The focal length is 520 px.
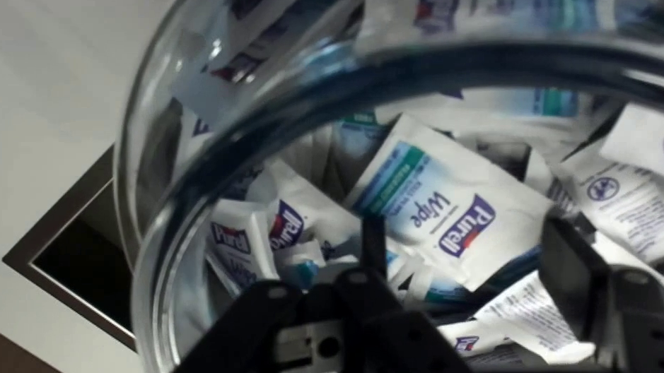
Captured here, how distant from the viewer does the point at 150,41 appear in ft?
0.48

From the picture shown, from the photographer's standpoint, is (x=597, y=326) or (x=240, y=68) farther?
(x=240, y=68)

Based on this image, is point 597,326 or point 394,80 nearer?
point 394,80

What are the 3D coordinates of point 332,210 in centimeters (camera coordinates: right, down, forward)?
(0.0, 0.8, 16.6)

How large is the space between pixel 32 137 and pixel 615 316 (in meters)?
0.42

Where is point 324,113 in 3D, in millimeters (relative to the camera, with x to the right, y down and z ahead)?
(-1, -12, 89)

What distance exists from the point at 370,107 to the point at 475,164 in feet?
0.24

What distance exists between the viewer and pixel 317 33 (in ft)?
0.46

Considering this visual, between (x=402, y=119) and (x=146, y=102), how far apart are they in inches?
3.04

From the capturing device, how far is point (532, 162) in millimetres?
151

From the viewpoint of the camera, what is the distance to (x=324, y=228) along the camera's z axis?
169 mm

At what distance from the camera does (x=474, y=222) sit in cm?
16.0

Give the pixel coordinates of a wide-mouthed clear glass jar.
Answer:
(512, 60)

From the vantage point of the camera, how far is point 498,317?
0.20 m

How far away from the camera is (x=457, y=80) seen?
8.3cm

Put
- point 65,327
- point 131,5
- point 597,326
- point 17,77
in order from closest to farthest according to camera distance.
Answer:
1. point 597,326
2. point 131,5
3. point 17,77
4. point 65,327

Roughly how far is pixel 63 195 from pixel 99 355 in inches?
7.20

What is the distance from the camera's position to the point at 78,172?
41.5 cm

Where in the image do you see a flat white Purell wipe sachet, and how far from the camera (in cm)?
[448, 200], 15.8 cm
